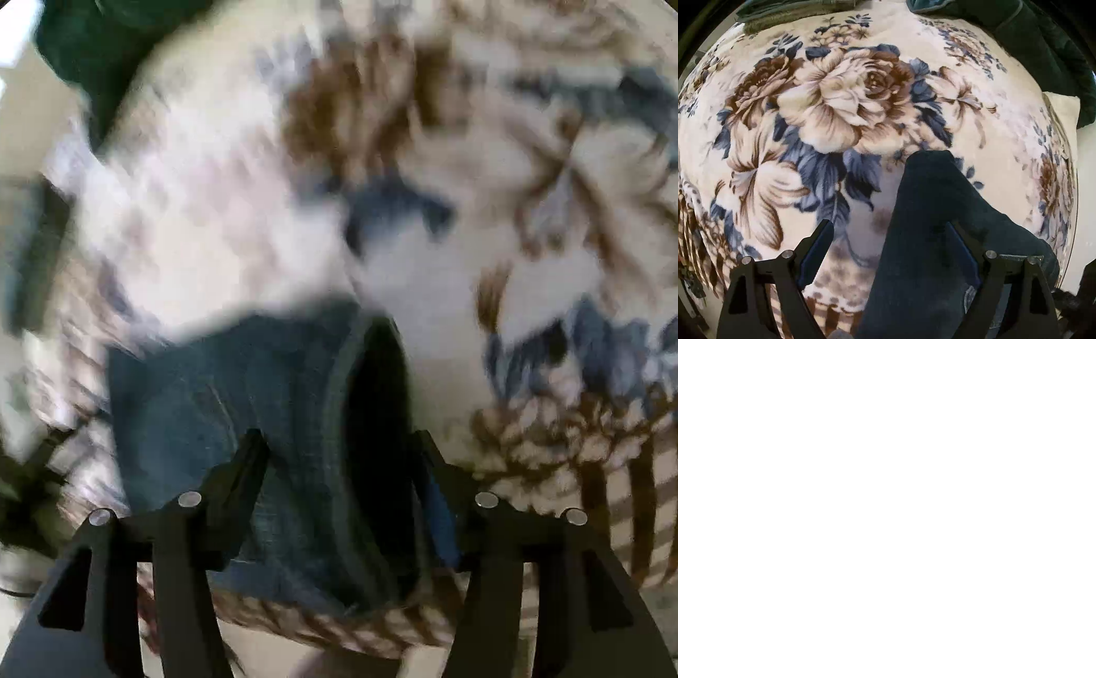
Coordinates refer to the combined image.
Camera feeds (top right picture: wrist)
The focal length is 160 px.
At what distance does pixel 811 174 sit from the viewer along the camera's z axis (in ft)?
0.448

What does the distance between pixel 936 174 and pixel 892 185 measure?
0.147 ft

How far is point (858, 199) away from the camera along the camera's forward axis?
14.0 centimetres

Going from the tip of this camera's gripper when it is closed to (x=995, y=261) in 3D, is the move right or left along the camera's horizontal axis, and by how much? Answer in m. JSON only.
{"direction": "right", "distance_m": 0.054}

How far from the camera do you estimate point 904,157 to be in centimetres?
15.3

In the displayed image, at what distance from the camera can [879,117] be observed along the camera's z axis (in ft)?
0.513

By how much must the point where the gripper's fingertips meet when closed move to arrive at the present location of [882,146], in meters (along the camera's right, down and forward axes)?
(-0.006, -0.063, 0.021)

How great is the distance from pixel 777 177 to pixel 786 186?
0.014m

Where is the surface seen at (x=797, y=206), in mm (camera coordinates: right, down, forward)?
(-86, 28, 129)

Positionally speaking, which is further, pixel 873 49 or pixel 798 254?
pixel 873 49

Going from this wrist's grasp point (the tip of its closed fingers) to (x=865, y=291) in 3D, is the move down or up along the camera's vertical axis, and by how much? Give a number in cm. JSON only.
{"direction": "down", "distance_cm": 8.1}

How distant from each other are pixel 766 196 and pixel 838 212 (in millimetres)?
80

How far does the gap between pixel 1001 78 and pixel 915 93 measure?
229 mm

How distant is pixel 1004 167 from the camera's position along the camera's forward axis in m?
0.171

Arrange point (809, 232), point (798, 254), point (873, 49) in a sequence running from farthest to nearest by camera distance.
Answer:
point (873, 49) > point (809, 232) > point (798, 254)

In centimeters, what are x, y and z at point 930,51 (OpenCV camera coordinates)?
(6.9, -20.4, 19.5)

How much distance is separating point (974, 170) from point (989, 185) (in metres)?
0.029

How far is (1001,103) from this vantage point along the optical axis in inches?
7.72

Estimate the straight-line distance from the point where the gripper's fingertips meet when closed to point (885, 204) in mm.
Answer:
16

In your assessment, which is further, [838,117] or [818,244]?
[838,117]

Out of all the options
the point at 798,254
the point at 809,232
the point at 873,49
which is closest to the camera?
the point at 798,254

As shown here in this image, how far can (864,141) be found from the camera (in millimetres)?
150

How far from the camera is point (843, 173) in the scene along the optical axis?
0.463 feet

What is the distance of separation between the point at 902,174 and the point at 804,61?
21.0cm

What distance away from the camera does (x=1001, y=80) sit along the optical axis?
0.214 meters

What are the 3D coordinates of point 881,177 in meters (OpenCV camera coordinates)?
(-0.007, 0.002, 0.147)

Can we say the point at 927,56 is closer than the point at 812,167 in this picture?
No
